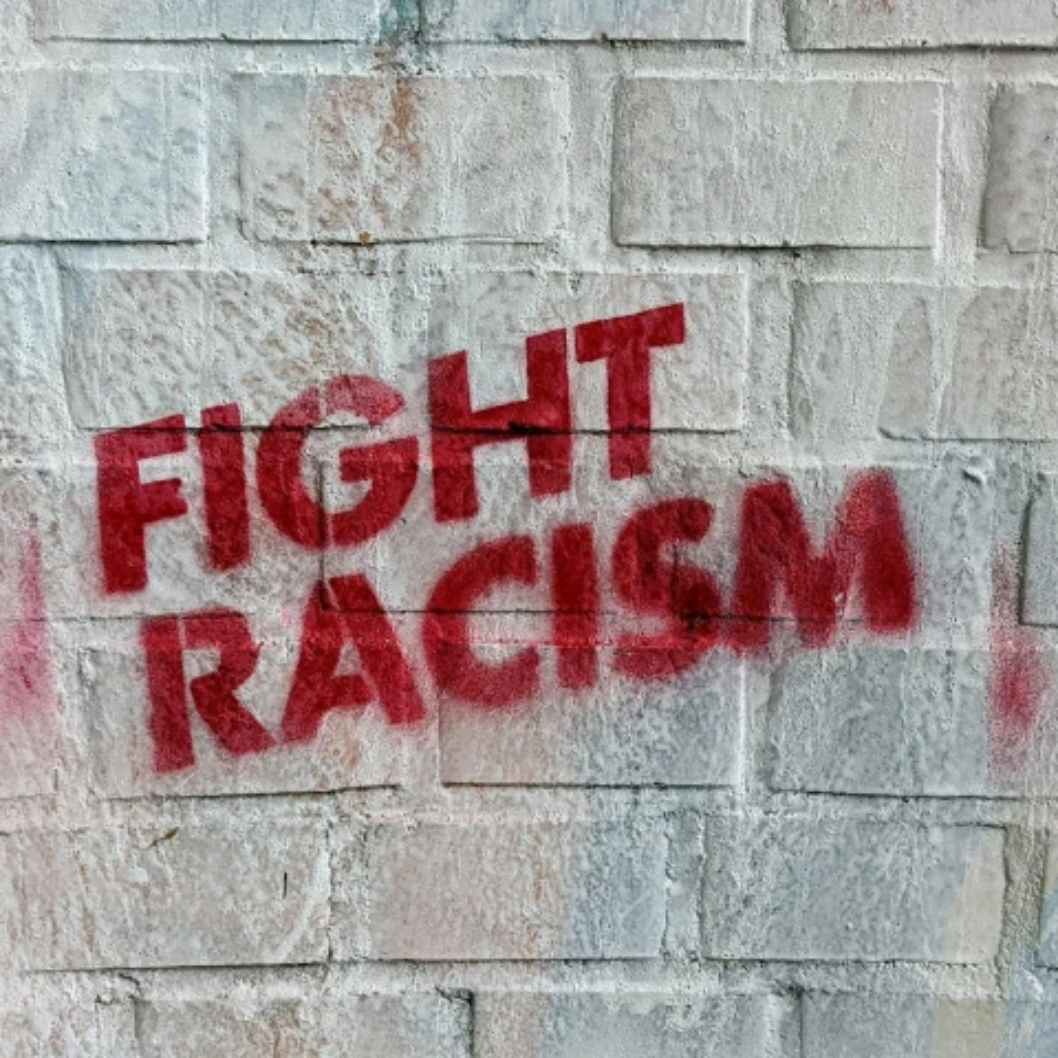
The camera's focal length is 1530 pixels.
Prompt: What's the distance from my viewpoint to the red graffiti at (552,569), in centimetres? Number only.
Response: 103.2

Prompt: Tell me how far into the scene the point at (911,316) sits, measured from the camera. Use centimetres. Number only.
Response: 100.8

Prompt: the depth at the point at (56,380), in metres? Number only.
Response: 1.007

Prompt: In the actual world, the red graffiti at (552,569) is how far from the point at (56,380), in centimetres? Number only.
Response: 35.2

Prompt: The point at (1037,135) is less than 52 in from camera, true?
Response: yes

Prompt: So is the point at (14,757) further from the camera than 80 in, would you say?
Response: no

